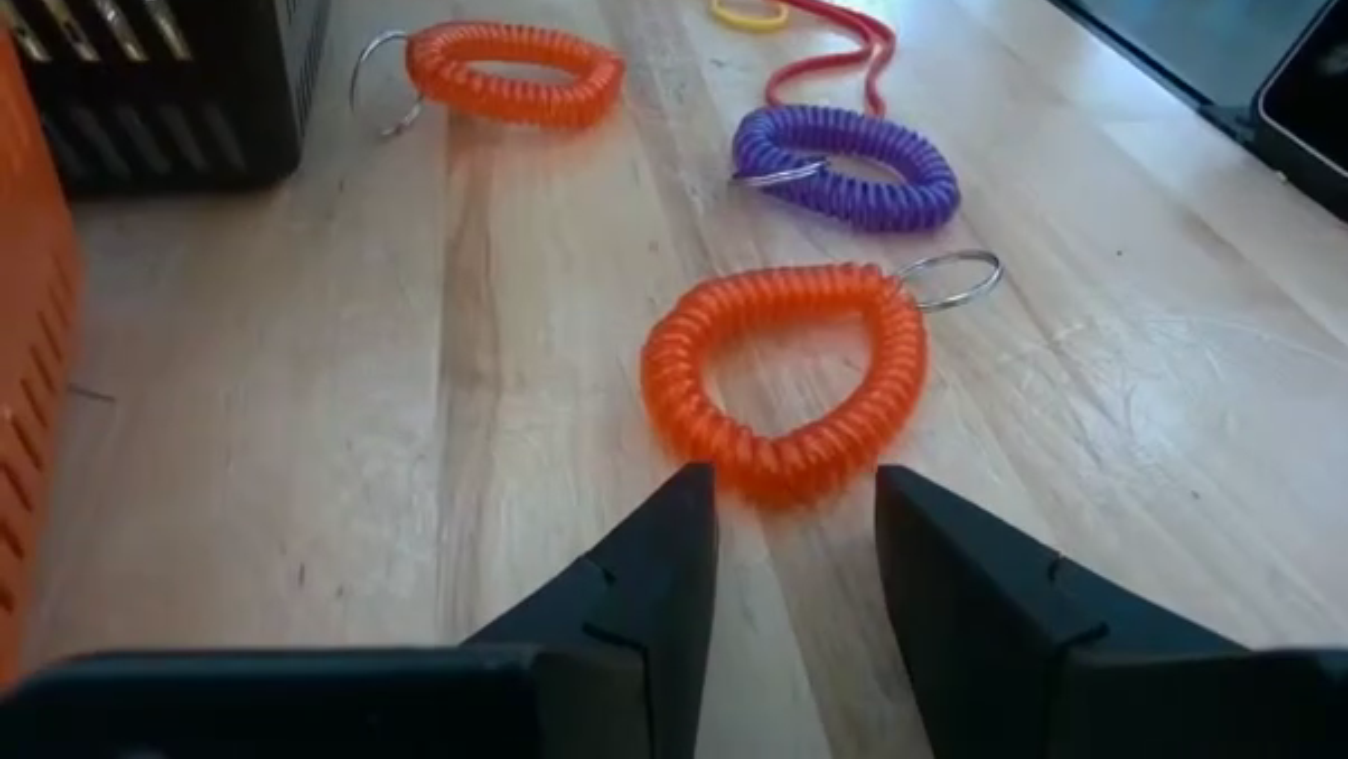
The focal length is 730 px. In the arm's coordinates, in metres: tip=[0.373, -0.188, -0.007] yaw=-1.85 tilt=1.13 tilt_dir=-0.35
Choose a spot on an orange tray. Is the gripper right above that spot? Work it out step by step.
Orange tray: pixel (36, 229)
Spot straight below the gripper: (788, 491)
Offset right in the picture ≈ -0.102 m
Offset up in the picture ≈ 0.014 m
Picture right, in the arm's axes = (cos(yaw), sin(yaw)) = (cos(-1.85), sin(-1.85)) = (-0.276, -0.961)
Picture up, in the arm's axes = (-sin(yaw), cos(yaw)) = (0.961, -0.276)
Move = offset right * picture right + offset up * picture up = -0.102 * (-0.276, -0.961) + 0.014 * (0.961, -0.276) = (0.042, 0.094) m
New position = tip + move = (0.373, -0.188) + (0.042, 0.094) = (0.415, -0.094) m
Distance to move = sqrt(0.042^2 + 0.094^2) = 0.103 m
Lined up (within 0.02 m)? 0.103 >= 0.02, so no
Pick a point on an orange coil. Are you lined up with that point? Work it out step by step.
Orange coil: pixel (451, 45)
Spot straight below the gripper: (788, 491)
Offset right in the picture ≈ -0.080 m
Offset up in the picture ≈ 0.119 m
Picture right, in the arm's axes = (cos(yaw), sin(yaw)) = (cos(-1.85), sin(-1.85)) = (-0.276, -0.961)
Picture up, in the arm's axes = (-sin(yaw), cos(yaw)) = (0.961, -0.276)
Move = offset right * picture right + offset up * picture up = -0.080 * (-0.276, -0.961) + 0.119 * (0.961, -0.276) = (0.136, 0.044) m
New position = tip + move = (0.373, -0.188) + (0.136, 0.044) = (0.509, -0.144) m
Distance to move = sqrt(0.136^2 + 0.044^2) = 0.143 m
Lined up (within 0.02 m)? 0.143 >= 0.02, so no
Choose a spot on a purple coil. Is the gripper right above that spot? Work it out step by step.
Purple coil: pixel (907, 207)
Spot straight below the gripper: (788, 491)
Offset right in the picture ≈ 0.032 m
Offset up in the picture ≈ 0.078 m
Picture right, in the arm's axes = (cos(yaw), sin(yaw)) = (cos(-1.85), sin(-1.85)) = (-0.276, -0.961)
Picture up, in the arm's axes = (-sin(yaw), cos(yaw)) = (0.961, -0.276)
Move = offset right * picture right + offset up * picture up = 0.032 * (-0.276, -0.961) + 0.078 * (0.961, -0.276) = (0.066, -0.052) m
New position = tip + move = (0.373, -0.188) + (0.066, -0.052) = (0.439, -0.240) m
Distance to move = sqrt(0.066^2 + (-0.052)^2) = 0.084 m
Lined up (within 0.02 m)? 0.084 >= 0.02, so no
